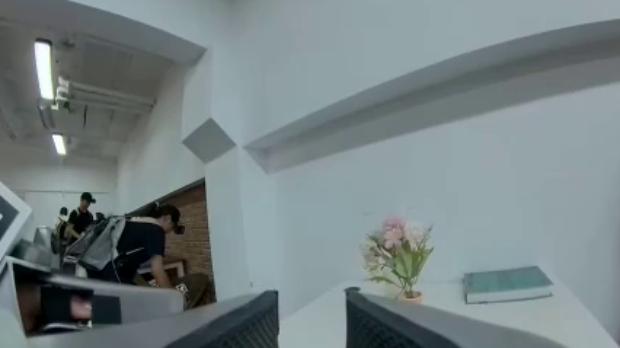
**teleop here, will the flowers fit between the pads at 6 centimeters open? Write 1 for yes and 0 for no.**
0

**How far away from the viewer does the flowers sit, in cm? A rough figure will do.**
42

